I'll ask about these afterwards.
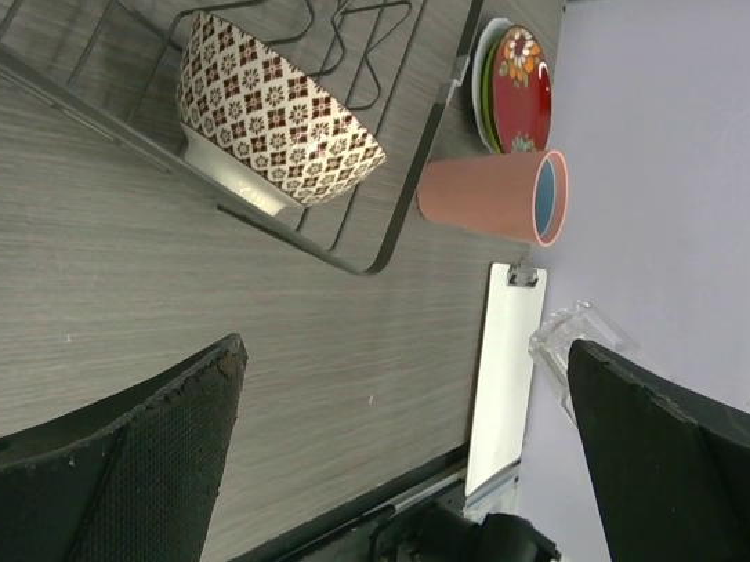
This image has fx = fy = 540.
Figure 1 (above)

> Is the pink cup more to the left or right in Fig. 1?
right
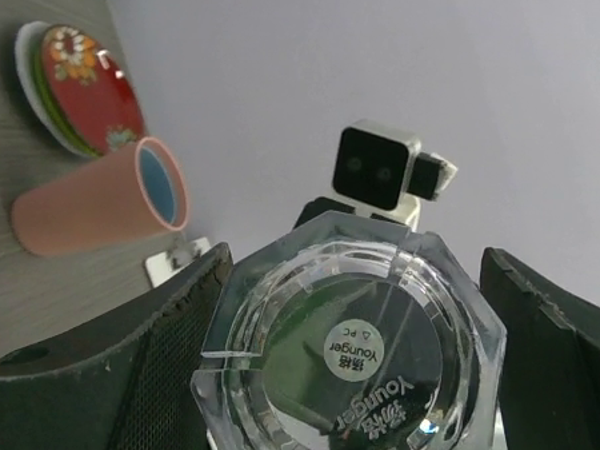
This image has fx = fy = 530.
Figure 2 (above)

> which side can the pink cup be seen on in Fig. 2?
left
